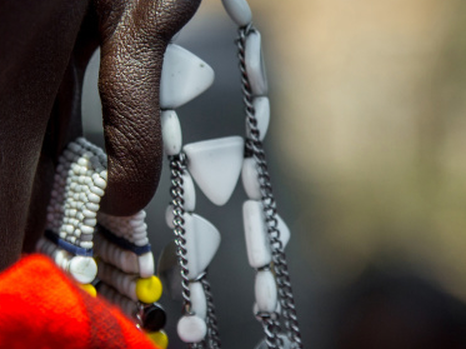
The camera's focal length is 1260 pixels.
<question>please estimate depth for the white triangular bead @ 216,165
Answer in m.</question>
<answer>around 0.276 meters</answer>
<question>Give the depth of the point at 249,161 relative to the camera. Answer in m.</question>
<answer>around 0.282 meters</answer>
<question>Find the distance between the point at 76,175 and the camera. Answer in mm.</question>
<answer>around 256 millimeters</answer>
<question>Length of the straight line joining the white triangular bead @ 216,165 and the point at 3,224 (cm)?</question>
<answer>around 6.2 centimeters</answer>
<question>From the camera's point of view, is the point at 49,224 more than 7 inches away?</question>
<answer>yes</answer>
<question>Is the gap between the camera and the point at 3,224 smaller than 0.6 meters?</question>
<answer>yes</answer>
